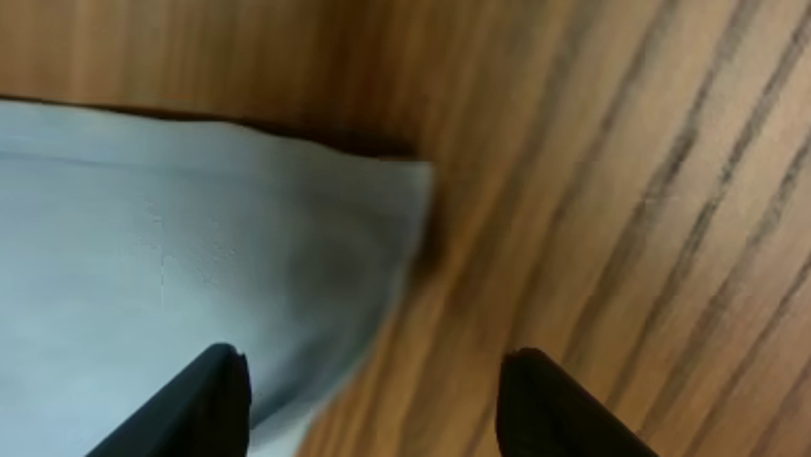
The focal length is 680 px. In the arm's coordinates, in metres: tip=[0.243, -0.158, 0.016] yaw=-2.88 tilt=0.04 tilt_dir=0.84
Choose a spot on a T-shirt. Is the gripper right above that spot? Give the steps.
T-shirt: pixel (22, 263)
Going straight down, the gripper lands at: (375, 282)
Error right in the image ≈ -0.062 m
Error up in the image ≈ 0.001 m
Image right, in the arm's axes = (cos(yaw), sin(yaw)) = (cos(-2.88), sin(-2.88)) = (-0.966, -0.259)
Image up, in the arm's axes = (-sin(yaw), cos(yaw)) = (0.259, -0.966)
Move = error right · image right + error up · image up = -0.062 · (-0.966, -0.259) + 0.001 · (0.259, -0.966) = (0.060, 0.015) m
Goal = tip + move = (0.243, -0.158) + (0.060, 0.015) = (0.303, -0.143) m
Length of the move = √(0.060² + 0.015²) = 0.062 m
Lined up (within 0.02 m)? 0.062 ≥ 0.02, so no
